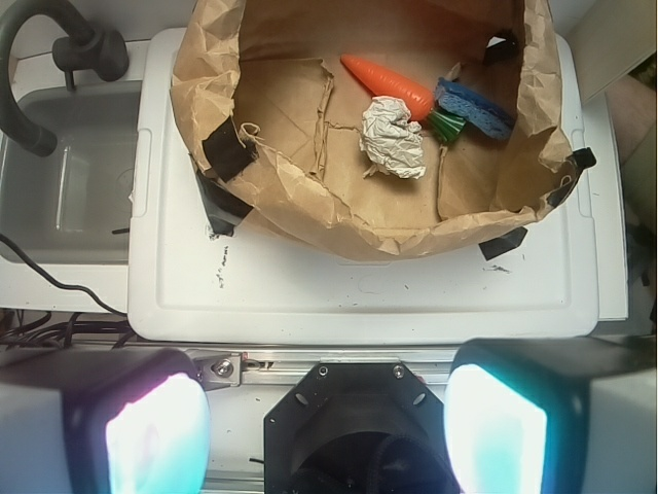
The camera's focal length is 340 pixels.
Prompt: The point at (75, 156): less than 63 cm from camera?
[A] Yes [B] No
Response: [A]

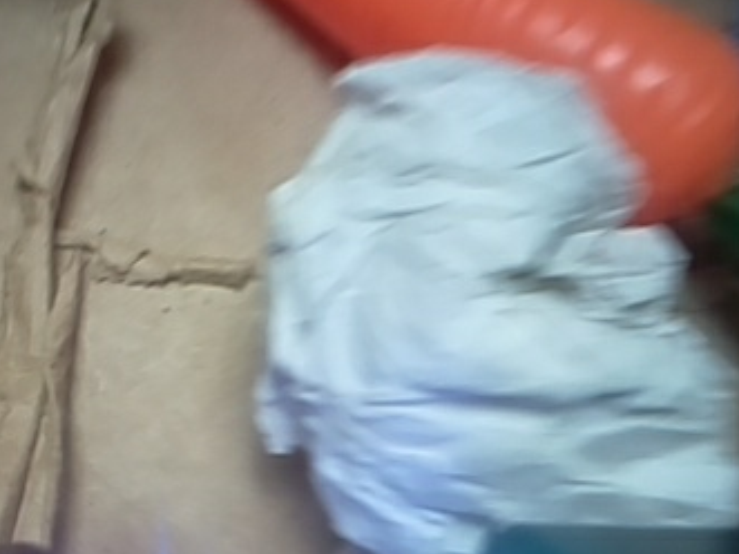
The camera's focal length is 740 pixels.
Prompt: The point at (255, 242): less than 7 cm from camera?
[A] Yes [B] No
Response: [B]

